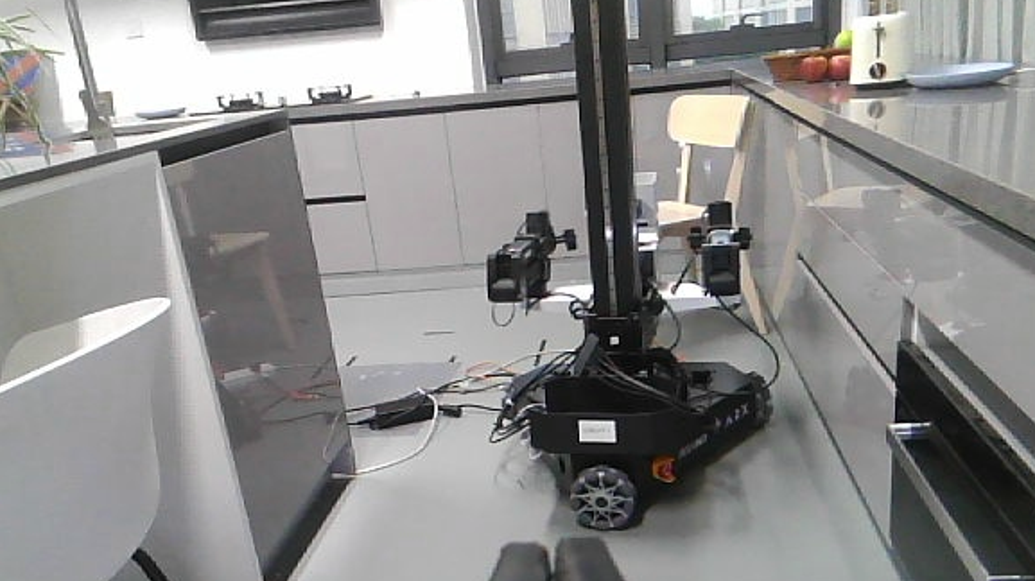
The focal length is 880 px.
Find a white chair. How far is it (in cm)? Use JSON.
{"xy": [69, 474], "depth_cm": 95.7}
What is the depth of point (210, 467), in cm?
167.1
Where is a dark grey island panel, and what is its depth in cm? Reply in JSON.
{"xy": [250, 330], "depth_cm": 178.4}
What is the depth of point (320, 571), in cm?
194.7
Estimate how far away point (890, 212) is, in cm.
139.3
